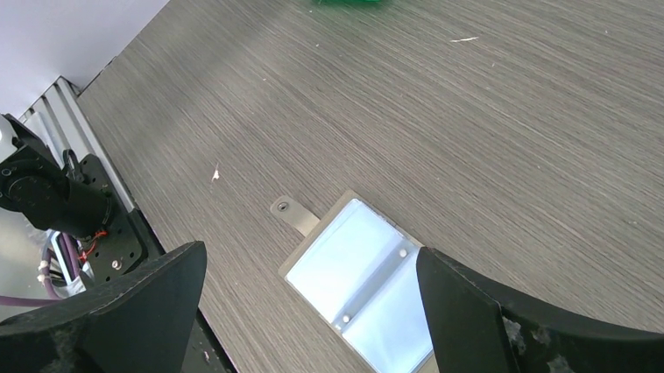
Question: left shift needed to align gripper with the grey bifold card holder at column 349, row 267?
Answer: no

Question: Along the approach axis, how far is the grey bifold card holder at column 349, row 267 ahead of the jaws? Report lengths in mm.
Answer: 87 mm

